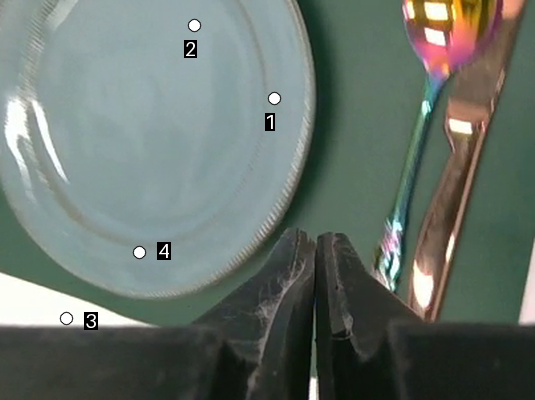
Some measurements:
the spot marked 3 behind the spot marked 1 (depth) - 4 inches.
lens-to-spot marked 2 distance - 11 inches.
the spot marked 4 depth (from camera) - 12 inches.
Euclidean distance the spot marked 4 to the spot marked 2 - 5 inches.
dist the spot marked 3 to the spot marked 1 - 8 inches.
